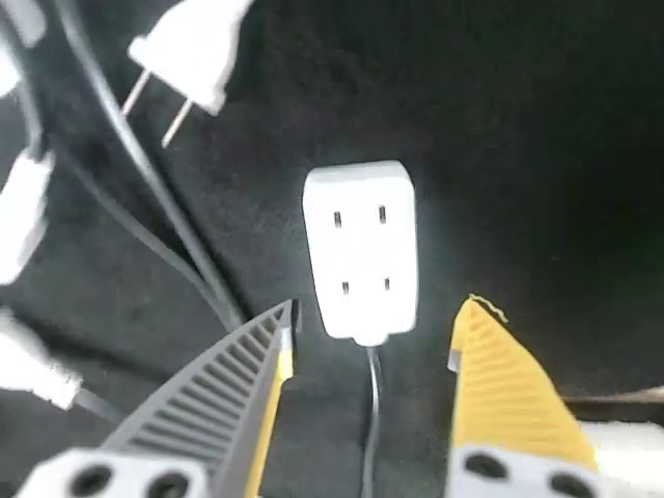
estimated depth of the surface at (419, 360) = 7.0 inches.
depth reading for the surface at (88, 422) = 7.7 inches.
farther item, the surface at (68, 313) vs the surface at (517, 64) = The surface at (68, 313).
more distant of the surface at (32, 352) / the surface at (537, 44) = The surface at (32, 352).
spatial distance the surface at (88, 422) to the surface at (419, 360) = 5.4 inches.
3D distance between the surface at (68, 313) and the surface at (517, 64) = 6.6 inches.
